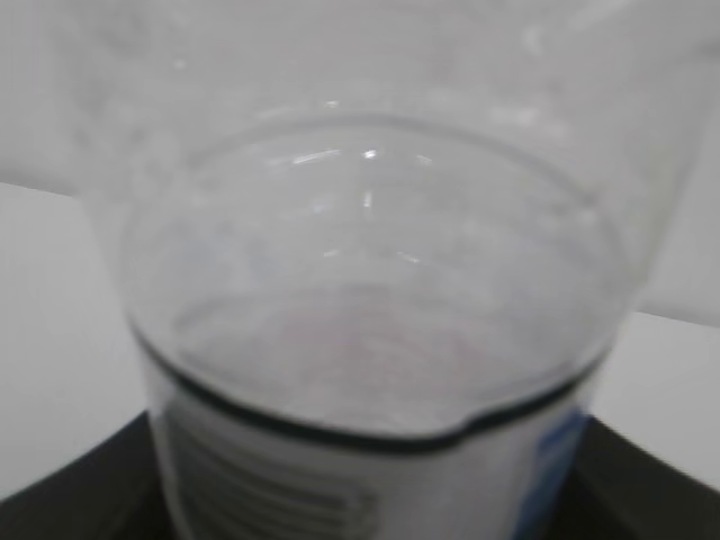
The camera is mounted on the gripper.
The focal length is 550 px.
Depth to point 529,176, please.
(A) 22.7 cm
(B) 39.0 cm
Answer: B
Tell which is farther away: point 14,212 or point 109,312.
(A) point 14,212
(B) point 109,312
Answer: A
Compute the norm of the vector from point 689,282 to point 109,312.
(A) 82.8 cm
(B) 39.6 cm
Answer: B
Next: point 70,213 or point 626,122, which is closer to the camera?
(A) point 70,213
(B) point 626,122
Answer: B
